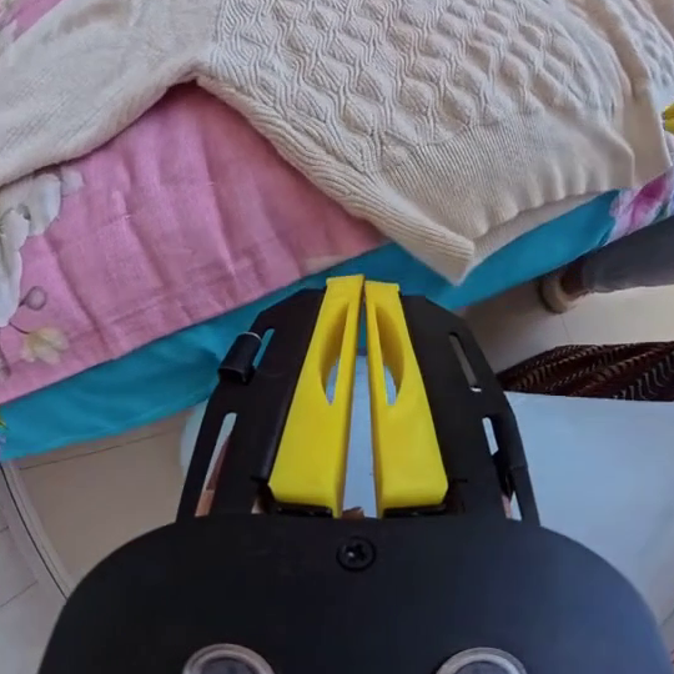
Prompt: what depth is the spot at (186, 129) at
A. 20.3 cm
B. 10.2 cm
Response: A

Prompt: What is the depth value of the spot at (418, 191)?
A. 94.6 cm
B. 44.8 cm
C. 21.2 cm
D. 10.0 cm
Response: C

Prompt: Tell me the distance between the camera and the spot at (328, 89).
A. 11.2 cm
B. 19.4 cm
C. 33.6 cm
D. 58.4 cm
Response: B

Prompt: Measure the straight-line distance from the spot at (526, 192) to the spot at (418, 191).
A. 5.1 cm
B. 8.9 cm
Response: B

